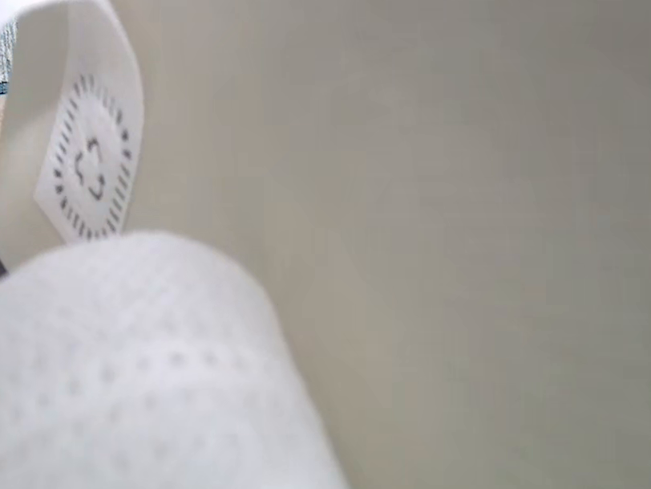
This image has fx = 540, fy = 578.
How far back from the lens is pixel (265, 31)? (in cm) Estimated at 6.2 centimetres.
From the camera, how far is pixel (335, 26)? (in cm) Approximately 5.6 centimetres.
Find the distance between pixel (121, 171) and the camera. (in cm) 8.9 centimetres.
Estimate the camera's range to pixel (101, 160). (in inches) Approximately 3.7 inches.
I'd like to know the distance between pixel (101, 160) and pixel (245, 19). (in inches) About 1.7 inches.
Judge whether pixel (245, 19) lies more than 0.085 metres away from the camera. no
